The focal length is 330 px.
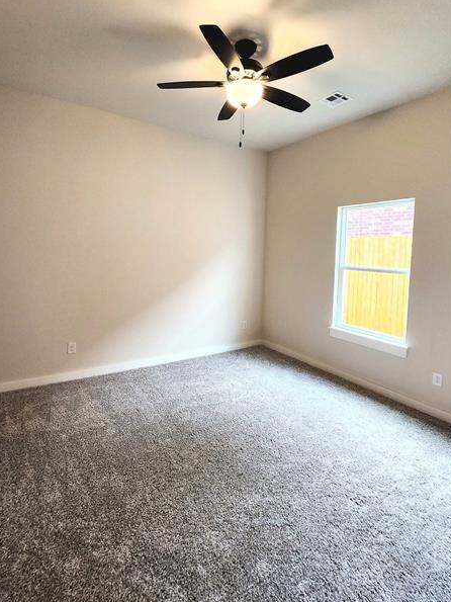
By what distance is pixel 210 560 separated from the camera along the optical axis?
1.62 meters

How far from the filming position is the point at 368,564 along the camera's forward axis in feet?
5.37

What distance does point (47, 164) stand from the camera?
3.08m

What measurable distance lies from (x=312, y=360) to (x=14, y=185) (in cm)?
376

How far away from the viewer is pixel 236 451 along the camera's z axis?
244 cm

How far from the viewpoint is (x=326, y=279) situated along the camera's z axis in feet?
12.9

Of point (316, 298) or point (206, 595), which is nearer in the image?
point (206, 595)

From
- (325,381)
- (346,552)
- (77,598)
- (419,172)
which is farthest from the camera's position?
(325,381)

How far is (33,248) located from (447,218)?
12.5ft

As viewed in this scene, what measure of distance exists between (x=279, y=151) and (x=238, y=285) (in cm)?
195

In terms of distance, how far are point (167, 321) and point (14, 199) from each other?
2047 mm

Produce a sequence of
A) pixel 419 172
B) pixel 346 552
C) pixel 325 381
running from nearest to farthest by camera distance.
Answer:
pixel 346 552 < pixel 419 172 < pixel 325 381

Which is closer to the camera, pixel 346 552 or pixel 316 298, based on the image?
pixel 346 552

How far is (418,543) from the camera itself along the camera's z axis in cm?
175

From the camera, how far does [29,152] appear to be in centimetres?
298

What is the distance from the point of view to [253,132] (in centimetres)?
374

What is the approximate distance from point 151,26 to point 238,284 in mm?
3144

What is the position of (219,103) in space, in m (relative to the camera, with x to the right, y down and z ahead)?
(-0.05, -1.91, 2.99)

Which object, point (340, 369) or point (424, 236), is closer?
point (424, 236)

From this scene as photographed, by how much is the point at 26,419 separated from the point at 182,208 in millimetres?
2657

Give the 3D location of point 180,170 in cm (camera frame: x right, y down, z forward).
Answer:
(-55, -161, 386)

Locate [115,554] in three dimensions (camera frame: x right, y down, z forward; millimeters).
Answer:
(-506, 1154, 1625)

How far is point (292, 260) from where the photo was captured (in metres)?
4.34
